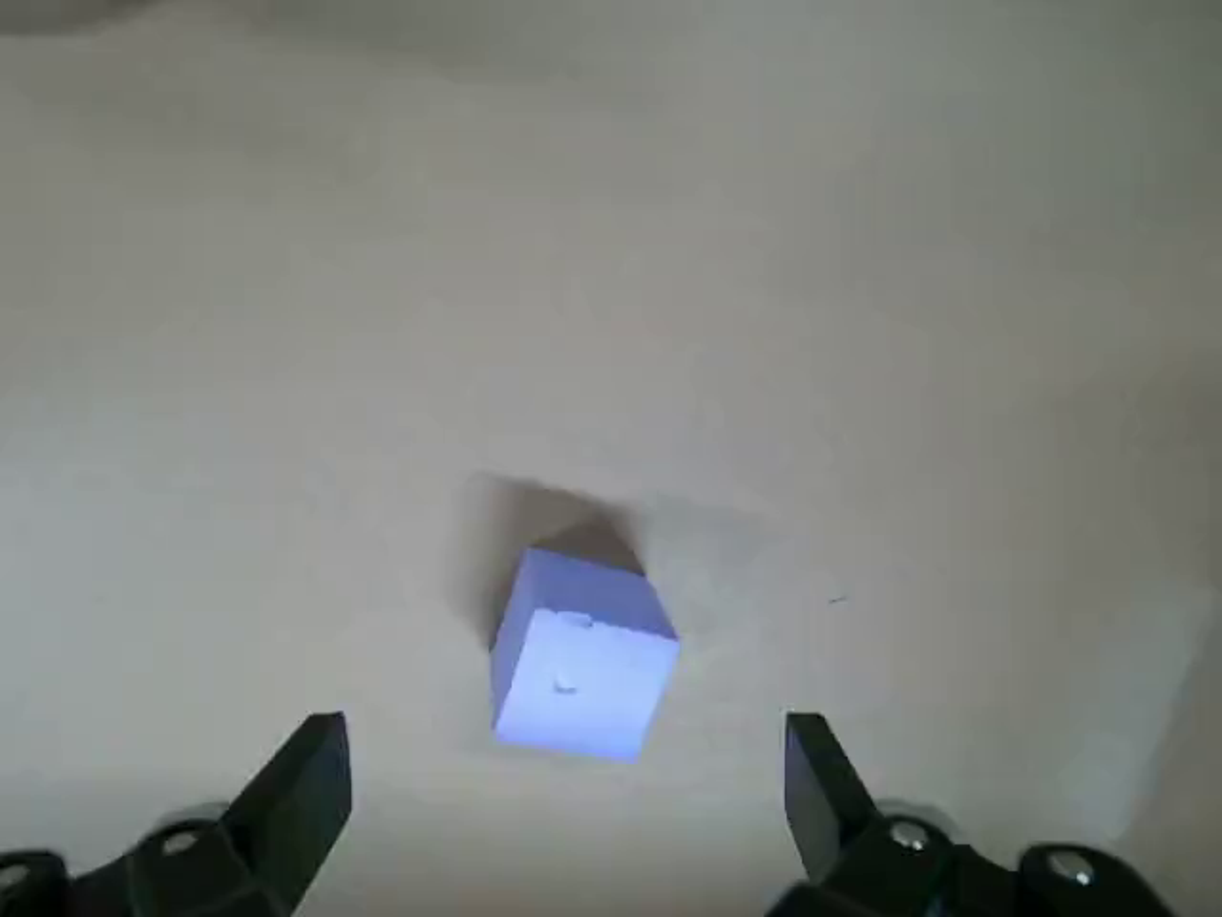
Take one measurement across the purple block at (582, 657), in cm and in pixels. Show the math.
Actual span: about 8.0 cm
Edges: (559, 752), (606, 565)
Span in pixels = sqrt((606 - 559)^2 + (752 - 565)^2) = 193 px
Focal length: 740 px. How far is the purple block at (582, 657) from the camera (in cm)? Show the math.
Distance = focal length * actual span / span in pixels = 740 * 8.0 / 193 = 30.7 cm
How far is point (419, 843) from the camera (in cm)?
36.1
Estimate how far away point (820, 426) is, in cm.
33.6
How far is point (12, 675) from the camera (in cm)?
30.6
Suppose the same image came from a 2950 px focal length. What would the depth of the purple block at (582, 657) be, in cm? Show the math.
Distance = focal length * actual span / span in pixels = 2950 * 8.0 / 193 = 122.3 cm
